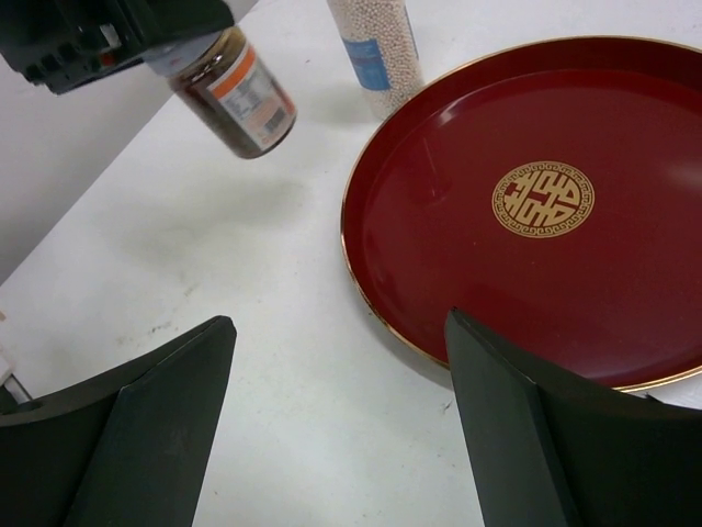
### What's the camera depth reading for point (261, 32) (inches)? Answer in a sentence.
That's 24 in.

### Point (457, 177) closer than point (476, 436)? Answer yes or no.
no

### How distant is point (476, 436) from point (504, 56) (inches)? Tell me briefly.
Straight line: 14 in.

